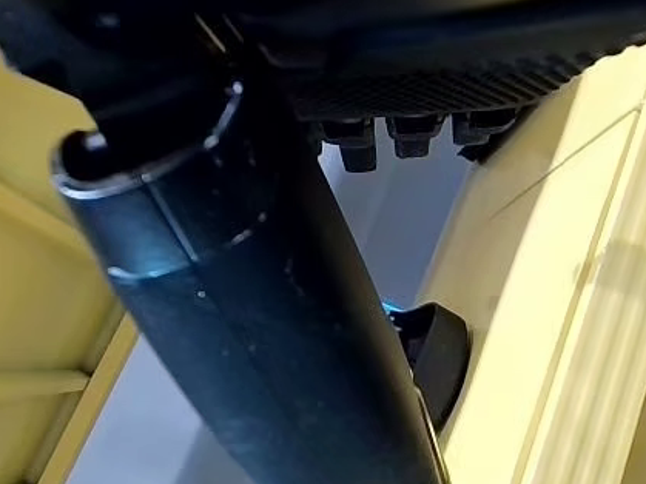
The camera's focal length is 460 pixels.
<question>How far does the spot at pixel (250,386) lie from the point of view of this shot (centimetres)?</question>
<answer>6.1 centimetres</answer>
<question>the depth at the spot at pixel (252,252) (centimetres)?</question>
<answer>5.5 centimetres</answer>
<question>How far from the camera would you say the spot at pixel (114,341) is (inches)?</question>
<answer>18.3 inches</answer>
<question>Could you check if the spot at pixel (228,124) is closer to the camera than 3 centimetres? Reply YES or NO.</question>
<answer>NO</answer>
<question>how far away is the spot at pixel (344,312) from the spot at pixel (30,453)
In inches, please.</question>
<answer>19.3 inches</answer>
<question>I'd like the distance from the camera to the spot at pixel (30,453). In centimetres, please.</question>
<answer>43.1 centimetres</answer>
